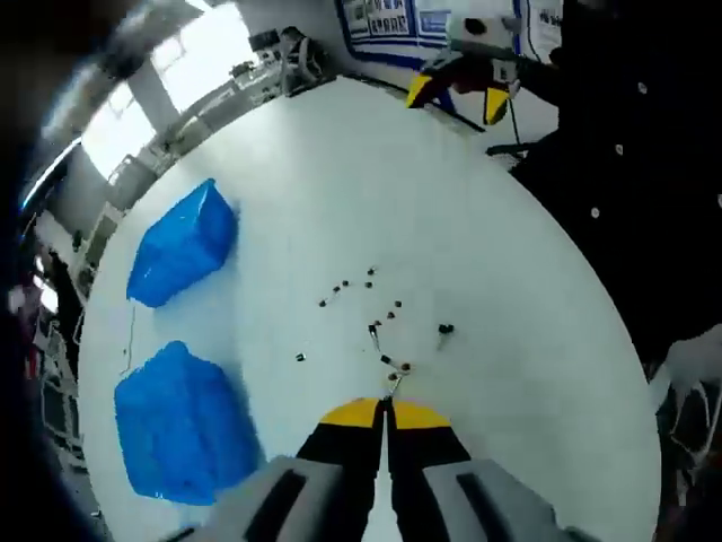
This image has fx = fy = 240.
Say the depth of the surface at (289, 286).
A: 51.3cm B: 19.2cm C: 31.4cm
B
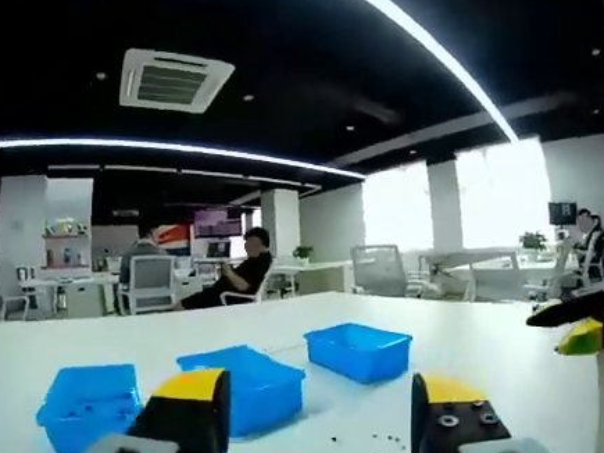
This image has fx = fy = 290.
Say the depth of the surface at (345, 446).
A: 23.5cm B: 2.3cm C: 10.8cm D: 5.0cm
A
